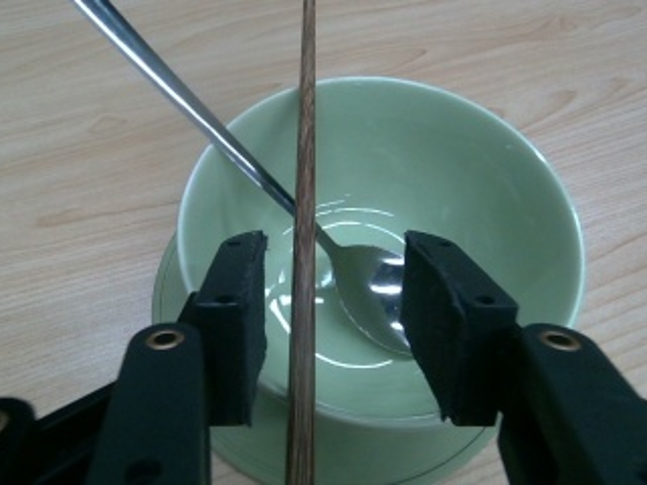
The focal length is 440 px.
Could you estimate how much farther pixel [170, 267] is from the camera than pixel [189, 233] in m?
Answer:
~0.064 m
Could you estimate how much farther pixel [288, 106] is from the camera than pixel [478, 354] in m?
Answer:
~0.085 m
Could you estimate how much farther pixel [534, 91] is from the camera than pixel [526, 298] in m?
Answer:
~0.126 m
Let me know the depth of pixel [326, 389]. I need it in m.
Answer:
~0.161 m
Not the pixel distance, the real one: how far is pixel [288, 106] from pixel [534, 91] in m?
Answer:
~0.183 m
